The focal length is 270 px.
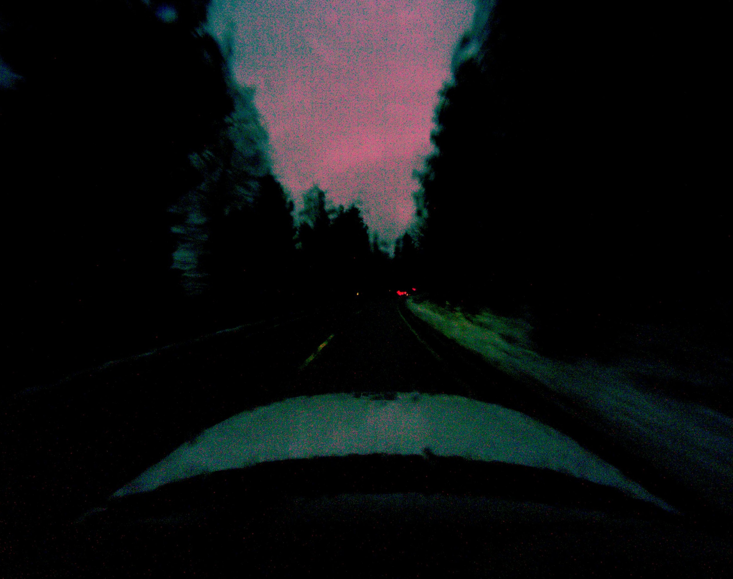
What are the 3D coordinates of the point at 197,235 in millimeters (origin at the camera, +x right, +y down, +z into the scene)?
(-10121, -3012, 15936)

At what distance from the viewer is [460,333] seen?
9.48 meters

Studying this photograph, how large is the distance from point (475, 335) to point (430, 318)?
5.40 metres

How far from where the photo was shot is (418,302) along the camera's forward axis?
28013mm

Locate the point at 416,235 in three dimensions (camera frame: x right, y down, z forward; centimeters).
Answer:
(624, -724, 3798)

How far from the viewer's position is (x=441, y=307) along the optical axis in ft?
57.6

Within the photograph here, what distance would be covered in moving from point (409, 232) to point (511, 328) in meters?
30.3

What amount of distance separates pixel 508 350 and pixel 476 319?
16.3 feet

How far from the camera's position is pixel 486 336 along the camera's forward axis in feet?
28.8

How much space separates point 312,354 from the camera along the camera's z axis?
6451 mm

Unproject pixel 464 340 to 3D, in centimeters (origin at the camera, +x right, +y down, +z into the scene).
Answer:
(257, 143, 759)

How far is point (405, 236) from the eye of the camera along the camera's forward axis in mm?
38663

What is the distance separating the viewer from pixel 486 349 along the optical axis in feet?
22.2

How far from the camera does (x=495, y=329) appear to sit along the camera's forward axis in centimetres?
948

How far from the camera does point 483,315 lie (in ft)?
38.2
